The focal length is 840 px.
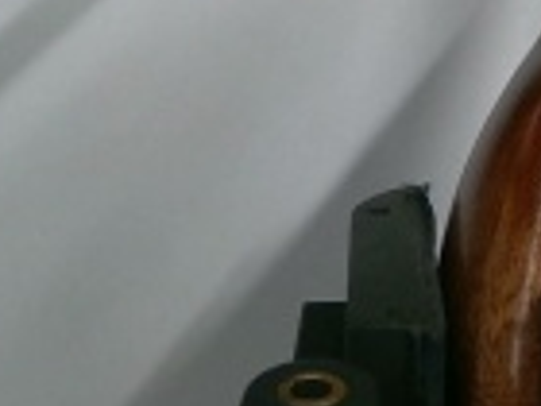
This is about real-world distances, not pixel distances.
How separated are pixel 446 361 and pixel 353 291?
0.012 m

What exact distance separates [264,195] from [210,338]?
0.026 m

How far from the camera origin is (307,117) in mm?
151

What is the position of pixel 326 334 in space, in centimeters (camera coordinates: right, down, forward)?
(0.6, 1.3, 8.6)

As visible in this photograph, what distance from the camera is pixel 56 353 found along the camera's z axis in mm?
134

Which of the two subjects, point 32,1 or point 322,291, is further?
point 32,1

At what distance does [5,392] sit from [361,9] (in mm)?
92

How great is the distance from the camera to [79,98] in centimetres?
15.3

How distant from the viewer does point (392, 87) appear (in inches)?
6.09

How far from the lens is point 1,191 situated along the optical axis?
0.145 metres

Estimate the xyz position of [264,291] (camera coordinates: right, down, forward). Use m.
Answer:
(0.000, 0.014, 0.138)

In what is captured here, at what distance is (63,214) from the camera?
0.471ft

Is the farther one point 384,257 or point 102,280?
point 102,280

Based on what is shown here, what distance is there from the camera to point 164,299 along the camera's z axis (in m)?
0.137

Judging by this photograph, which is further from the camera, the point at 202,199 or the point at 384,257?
the point at 202,199

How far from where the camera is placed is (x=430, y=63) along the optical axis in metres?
0.157

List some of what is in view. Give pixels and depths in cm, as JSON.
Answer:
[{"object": "wooden spoon", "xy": [519, 280], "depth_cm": 8.2}]
